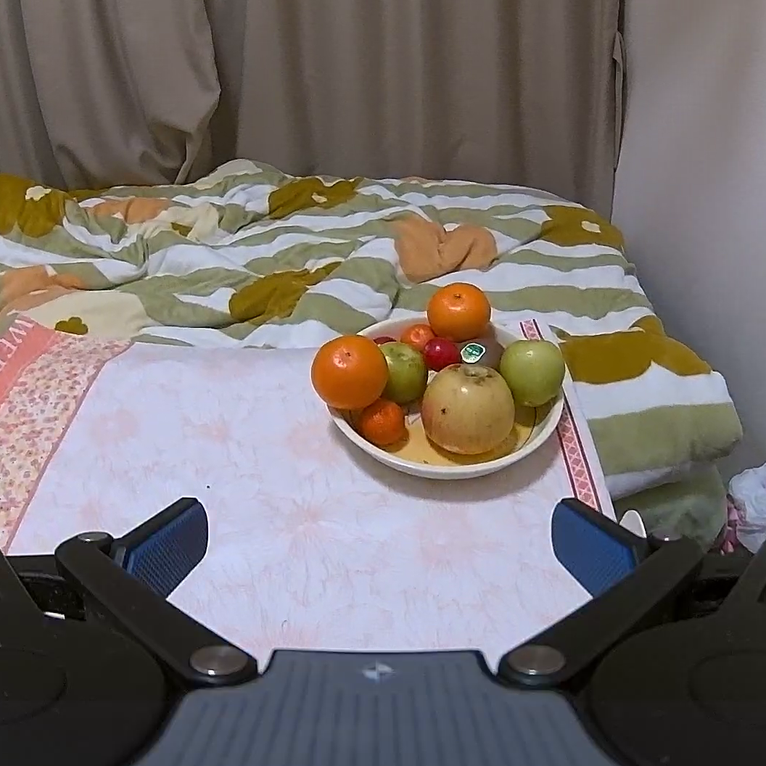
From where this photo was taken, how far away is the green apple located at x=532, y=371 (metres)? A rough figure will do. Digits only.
0.42
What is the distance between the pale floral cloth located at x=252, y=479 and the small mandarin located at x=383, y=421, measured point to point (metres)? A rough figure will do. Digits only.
0.11
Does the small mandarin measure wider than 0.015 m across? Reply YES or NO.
YES
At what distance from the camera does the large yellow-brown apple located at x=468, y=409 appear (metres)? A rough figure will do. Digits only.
0.39
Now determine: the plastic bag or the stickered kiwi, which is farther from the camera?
plastic bag
